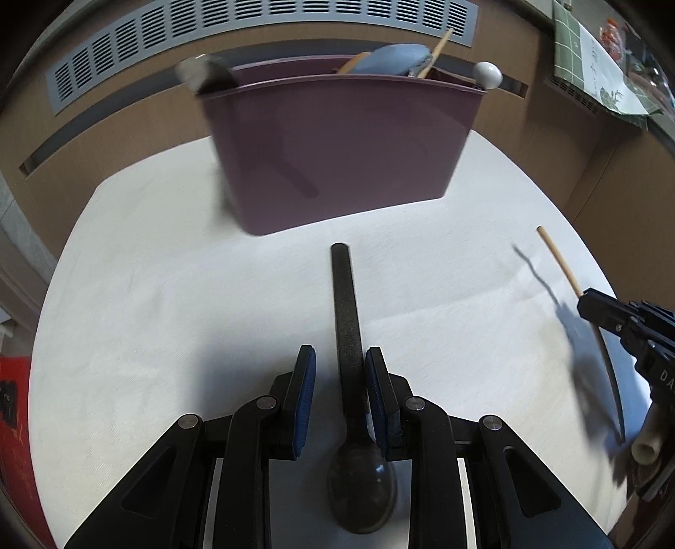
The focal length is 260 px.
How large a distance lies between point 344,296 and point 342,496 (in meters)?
0.104

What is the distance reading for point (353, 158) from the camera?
0.145m

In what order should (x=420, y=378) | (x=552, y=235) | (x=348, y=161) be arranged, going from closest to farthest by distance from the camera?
1. (x=420, y=378)
2. (x=348, y=161)
3. (x=552, y=235)

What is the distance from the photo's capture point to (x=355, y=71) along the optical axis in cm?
11.3

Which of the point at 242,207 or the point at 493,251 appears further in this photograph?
the point at 493,251

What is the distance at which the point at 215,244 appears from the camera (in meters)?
0.167

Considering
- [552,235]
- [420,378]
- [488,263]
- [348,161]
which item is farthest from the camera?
[552,235]

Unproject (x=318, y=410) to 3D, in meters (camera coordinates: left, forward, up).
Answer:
(0.010, 0.112, -0.059)

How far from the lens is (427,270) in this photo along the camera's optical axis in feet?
0.526

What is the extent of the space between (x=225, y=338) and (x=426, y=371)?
10.9 centimetres

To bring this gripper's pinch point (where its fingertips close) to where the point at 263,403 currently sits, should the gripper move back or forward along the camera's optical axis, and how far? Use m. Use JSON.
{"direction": "back", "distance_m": 0.051}

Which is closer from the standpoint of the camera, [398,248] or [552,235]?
[398,248]

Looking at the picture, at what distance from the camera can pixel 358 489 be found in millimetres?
83

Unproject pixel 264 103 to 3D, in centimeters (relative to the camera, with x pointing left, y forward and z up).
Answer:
(3.5, 9.8, 8.6)

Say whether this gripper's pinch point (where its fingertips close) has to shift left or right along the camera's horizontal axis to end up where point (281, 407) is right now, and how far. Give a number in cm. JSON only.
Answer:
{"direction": "left", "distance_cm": 1.9}

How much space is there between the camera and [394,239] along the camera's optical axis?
0.174 meters

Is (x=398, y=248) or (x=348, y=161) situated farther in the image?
(x=398, y=248)

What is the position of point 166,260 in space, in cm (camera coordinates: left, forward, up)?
(12.5, 15.8, 1.8)

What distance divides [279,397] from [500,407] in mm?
117

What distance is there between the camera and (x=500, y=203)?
21.1 cm

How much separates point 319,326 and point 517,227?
197 millimetres

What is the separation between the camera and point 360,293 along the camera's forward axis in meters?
0.149

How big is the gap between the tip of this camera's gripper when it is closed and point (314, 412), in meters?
0.033

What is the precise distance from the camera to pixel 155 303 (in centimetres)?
13.9

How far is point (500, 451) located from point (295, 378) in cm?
7.7

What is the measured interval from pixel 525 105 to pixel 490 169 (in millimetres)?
248

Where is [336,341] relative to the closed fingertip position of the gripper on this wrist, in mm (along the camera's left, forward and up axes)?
(1, 2, 6)
